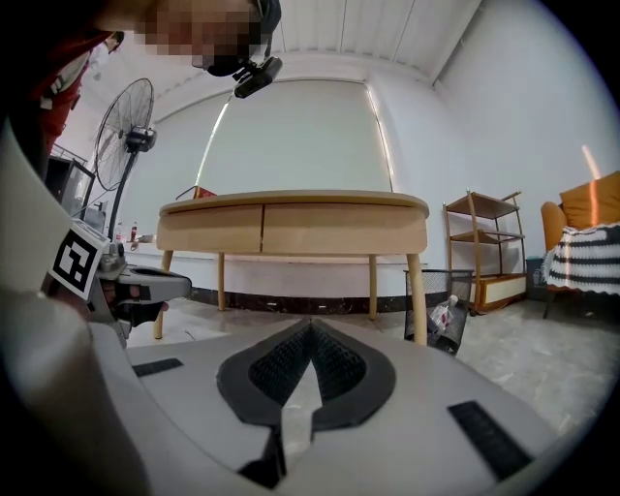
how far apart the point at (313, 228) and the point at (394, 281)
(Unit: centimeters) I get 76 centimeters.
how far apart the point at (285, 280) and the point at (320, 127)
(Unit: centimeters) I get 138 centimeters.
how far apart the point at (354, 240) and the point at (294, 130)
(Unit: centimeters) I get 139 centimeters.
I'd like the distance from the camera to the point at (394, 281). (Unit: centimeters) Approximately 82 centimeters.
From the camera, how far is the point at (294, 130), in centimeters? It's 113 centimeters away.
